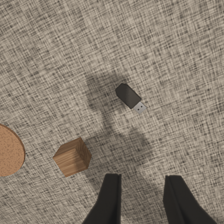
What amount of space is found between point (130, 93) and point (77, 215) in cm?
21.6

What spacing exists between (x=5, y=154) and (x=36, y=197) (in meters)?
0.085

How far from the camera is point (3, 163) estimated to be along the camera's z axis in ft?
0.851

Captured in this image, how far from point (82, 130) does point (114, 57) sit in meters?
0.102

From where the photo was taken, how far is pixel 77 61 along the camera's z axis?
210mm

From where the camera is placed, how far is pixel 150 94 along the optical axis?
8.53 inches

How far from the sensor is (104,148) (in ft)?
0.804

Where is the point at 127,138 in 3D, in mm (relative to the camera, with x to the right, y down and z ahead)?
(21, 36, 238)

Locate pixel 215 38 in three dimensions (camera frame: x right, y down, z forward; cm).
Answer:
(11.2, -8.0, 19.2)

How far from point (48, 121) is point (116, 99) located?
0.309 ft

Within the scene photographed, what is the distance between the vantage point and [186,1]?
0.599 ft

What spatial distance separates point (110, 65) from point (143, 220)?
0.797 ft

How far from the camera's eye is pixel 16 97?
9.04 inches

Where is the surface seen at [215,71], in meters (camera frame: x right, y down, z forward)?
(0.118, -0.046, 0.203)

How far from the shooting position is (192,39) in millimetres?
194

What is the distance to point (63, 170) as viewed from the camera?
0.223 m

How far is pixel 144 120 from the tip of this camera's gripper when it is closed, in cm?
14.2

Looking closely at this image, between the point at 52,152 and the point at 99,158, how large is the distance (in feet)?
0.214

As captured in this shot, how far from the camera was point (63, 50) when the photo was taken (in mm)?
207
